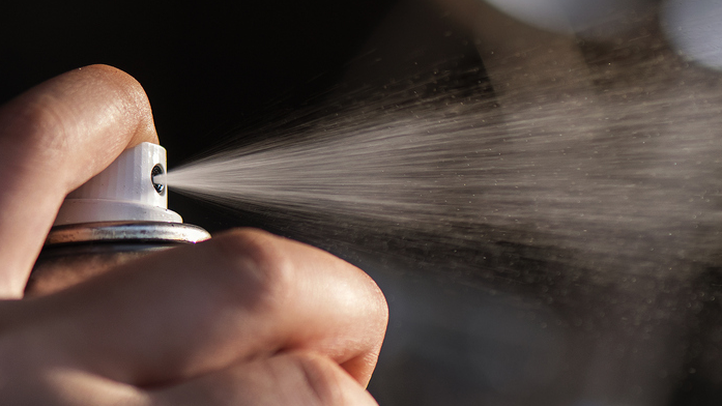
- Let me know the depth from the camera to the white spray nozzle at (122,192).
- Depth: 6.8 inches.
